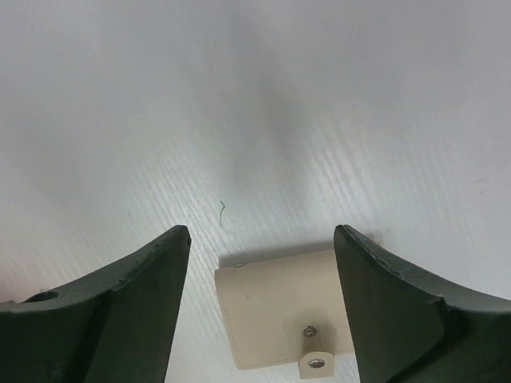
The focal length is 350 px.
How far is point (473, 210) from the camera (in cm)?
21.7
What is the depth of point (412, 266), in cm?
9.5
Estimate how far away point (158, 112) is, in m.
0.202
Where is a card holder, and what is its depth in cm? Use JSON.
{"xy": [287, 315], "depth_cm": 22.1}
